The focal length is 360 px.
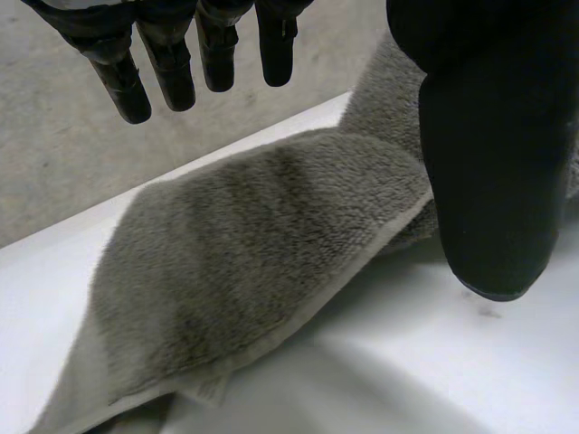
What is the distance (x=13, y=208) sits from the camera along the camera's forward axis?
61.0 cm

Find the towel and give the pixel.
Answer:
[243,245]

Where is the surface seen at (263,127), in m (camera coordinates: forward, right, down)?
(0.827, -0.062, -0.217)

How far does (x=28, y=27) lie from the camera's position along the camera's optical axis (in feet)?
1.87

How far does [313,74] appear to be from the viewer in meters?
0.87

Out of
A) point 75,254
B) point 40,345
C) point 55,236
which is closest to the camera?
point 40,345

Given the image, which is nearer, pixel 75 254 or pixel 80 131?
pixel 75 254

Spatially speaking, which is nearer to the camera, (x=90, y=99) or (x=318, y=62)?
(x=90, y=99)

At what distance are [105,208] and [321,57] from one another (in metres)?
0.61

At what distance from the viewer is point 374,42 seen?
946 millimetres

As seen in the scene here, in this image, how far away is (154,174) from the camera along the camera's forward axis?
72.2cm

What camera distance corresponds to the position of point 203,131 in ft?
2.48

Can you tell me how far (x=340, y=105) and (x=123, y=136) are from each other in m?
0.47

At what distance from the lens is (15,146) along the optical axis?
0.59m

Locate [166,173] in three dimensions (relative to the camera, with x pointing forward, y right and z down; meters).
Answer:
(0.730, -0.254, -0.097)

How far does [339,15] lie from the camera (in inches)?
34.34

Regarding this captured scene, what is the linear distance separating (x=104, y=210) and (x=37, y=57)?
0.27 metres

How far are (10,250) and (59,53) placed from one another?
0.34 meters
